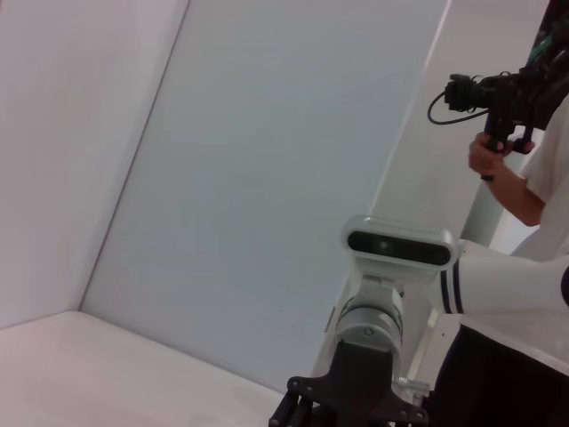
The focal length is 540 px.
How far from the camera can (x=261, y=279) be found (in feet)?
2.81

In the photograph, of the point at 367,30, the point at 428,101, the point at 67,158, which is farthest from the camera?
the point at 428,101

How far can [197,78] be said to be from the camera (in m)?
0.86

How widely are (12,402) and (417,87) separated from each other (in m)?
0.69

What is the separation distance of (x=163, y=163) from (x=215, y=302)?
9.35 inches

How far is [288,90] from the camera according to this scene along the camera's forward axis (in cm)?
85.4

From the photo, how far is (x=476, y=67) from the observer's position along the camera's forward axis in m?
1.71

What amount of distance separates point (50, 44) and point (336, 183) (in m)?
0.45

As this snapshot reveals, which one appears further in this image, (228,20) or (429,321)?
(429,321)

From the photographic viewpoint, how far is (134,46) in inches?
29.84

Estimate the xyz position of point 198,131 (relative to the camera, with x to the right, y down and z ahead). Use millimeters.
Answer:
(-128, -136, 865)

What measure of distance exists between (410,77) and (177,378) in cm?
56.3

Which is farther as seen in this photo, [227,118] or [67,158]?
[227,118]

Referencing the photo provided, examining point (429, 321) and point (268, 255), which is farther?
point (429, 321)

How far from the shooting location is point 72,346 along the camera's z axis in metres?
0.72

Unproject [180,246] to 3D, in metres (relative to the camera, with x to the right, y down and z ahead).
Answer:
(-0.158, 0.049, 0.867)

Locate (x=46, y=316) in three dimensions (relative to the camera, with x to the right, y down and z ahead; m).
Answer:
(-0.335, 0.145, 0.789)

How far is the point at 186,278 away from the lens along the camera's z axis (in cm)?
86.6

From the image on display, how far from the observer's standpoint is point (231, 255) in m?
0.86

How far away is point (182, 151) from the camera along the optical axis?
86.7 cm

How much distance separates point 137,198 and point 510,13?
1.38 meters

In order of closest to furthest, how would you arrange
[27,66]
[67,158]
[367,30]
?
1. [27,66]
2. [67,158]
3. [367,30]

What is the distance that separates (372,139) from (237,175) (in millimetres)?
220
